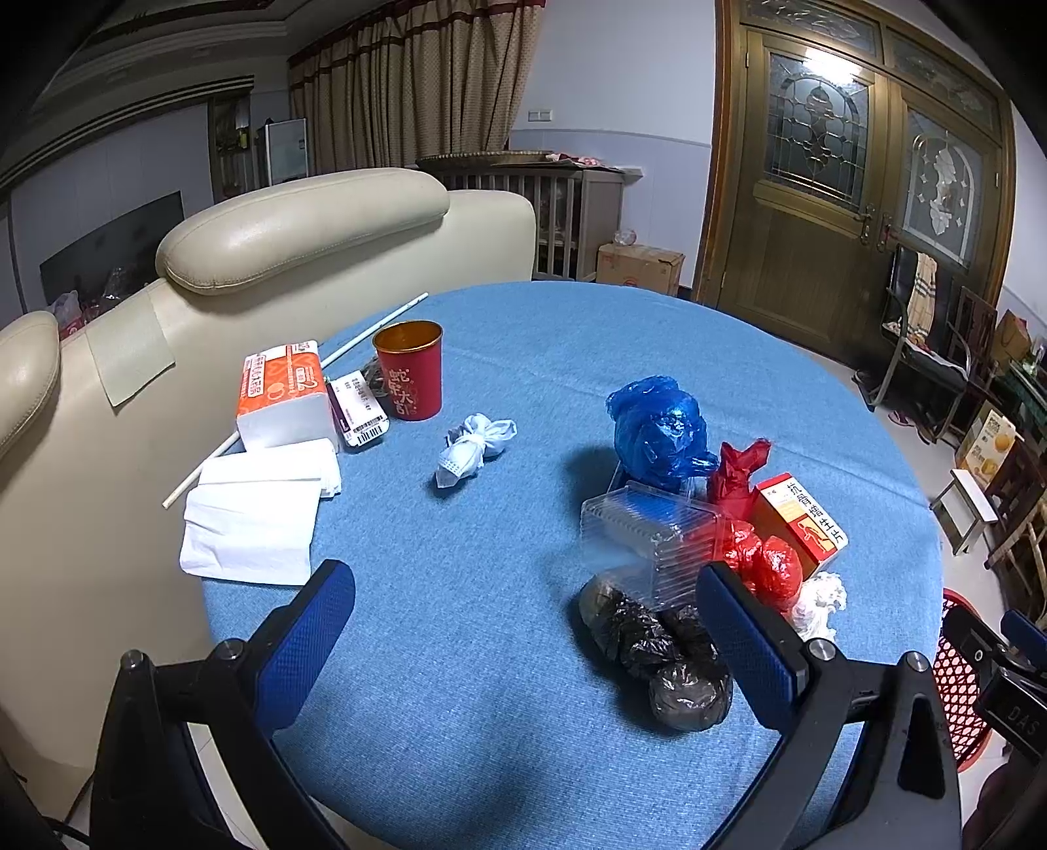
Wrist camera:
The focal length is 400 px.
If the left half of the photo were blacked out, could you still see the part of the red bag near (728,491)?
yes
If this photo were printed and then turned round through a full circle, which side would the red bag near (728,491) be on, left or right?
right
